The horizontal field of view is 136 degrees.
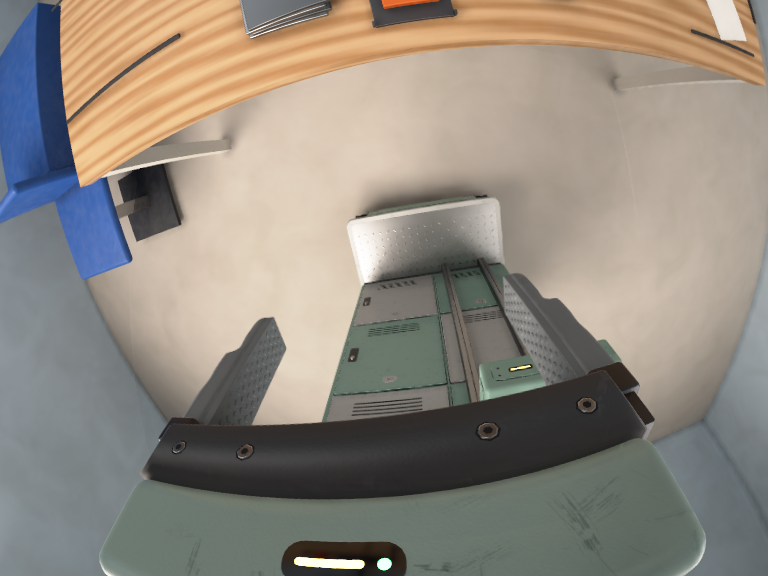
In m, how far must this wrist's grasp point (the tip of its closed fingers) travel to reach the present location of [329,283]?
1.352

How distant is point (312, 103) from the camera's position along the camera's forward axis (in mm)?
1136

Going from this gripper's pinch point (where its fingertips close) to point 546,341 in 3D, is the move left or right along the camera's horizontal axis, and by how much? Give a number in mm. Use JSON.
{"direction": "right", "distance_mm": 51}

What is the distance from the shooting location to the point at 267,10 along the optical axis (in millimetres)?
381

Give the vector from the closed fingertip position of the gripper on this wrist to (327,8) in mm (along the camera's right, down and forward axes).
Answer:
(-97, -481, 243)

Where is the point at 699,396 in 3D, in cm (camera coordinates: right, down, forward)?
(266.3, 91.6, 169.6)

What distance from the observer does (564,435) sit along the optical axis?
48 millimetres

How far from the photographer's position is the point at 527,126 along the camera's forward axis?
1.110 metres

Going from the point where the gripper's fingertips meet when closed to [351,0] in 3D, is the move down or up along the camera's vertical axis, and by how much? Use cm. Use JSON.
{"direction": "up", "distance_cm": 50.8}

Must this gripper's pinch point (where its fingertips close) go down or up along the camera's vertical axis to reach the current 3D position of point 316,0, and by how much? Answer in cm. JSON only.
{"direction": "up", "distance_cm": 48.2}

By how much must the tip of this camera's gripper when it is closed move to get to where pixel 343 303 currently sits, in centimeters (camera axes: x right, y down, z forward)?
(-19.3, 6.0, 136.8)

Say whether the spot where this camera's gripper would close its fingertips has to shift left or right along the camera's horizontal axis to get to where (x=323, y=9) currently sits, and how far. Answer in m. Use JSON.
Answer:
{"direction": "left", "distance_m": 0.104}

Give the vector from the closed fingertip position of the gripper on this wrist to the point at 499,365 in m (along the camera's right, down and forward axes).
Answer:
(0.129, 0.075, 0.193)

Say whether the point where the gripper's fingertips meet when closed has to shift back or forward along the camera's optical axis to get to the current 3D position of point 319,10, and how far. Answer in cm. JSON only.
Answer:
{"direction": "forward", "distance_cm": 24.5}

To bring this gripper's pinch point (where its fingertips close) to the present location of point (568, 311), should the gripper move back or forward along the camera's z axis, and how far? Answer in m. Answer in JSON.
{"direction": "back", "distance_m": 0.049}

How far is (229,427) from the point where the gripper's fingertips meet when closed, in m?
0.096

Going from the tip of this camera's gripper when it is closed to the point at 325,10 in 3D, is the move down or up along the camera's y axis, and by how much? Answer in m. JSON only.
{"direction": "up", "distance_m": 0.479}

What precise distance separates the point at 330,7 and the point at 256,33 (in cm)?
13.9
